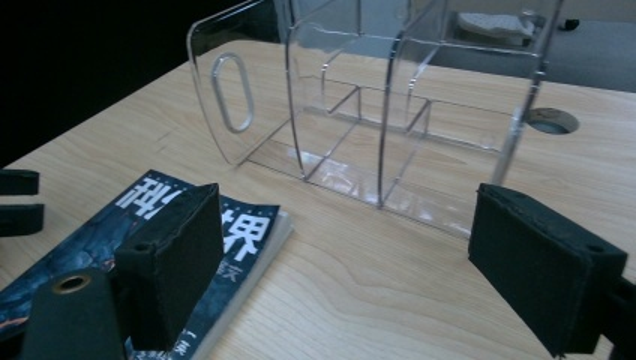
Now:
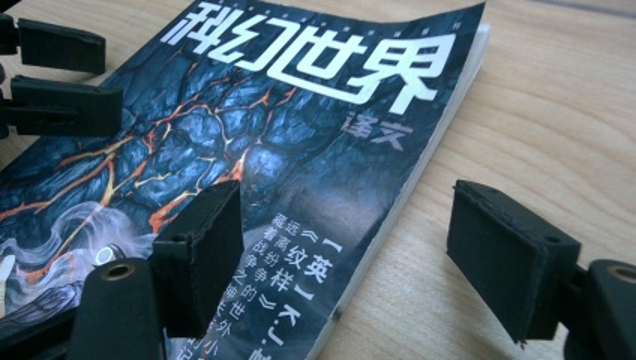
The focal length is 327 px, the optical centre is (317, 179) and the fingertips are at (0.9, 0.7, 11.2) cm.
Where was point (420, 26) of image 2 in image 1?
[258, 209]
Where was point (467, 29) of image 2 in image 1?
[273, 216]
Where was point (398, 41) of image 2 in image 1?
[248, 216]
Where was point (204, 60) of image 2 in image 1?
[141, 220]
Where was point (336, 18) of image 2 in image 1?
[222, 196]
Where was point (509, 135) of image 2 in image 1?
[296, 270]
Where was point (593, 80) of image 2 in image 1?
[341, 238]
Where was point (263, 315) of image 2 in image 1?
out of view
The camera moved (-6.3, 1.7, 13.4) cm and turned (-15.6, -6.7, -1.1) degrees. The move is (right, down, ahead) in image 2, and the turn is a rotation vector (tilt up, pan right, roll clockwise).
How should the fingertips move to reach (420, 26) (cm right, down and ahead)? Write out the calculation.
In image 1: (258, 209)
Lens distortion: small
Without the rotation = (258, 209) rotated by (15.6, 6.7, 1.1) degrees = (297, 119)
Shift in x = 297 - 420 = -123 px
Pixels from centre = 297 - 317 = -20 px
Depth = (focal length · move right - pixels from centre · move ahead) / shift = (327 · (-6.3) - (-20) · 13.4) / (-123) = (-2060.1 - (-268)) / (-123) = -1792.1 / (-123) = 14.6 cm
Right of the camera = (x - centre x) · depth / focal length = (420 - 317) · 14.6 / 327 = 4.6 cm
Down from the camera = (y - centre y) · depth / focal length = (26 - 179) · 14.6 / 327 = -6.8 cm
From the fingertips = (right, down, depth) - fingertips = (4.6, -6.8, 14.6) - (0.9, 0.7, 11.2) = (3.7, -7.5, 3.4) cm
Between the fingers? no
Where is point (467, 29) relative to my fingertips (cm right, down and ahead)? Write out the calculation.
In image 1: (273, 216)
Lens distortion: small
Without the rotation = (273, 216) rotated by (15.6, 6.7, 1.1) degrees = (312, 126)
Shift in x = 312 - 467 = -155 px
Pixels from centre = 312 - 317 = -5 px
Depth = (focal length · move right - pixels from centre · move ahead) / shift = (327 · (-6.3) - (-5) · 13.4) / (-155) = (-2060.1 - (-67)) / (-155) = -1993.1 / (-155) = 12.9 cm
Right of the camera = (x - centre x) · depth / focal length = (467 - 317) · 12.9 / 327 = 5.9 cm
Down from the camera = (y - centre y) · depth / focal length = (29 - 179) · 12.9 / 327 = -5.9 cm
From the fingertips = (right, down, depth) - fingertips = (5.9, -5.9, 12.9) - (0.9, 0.7, 11.2) = (5.0, -6.6, 1.7) cm
Between the fingers? no
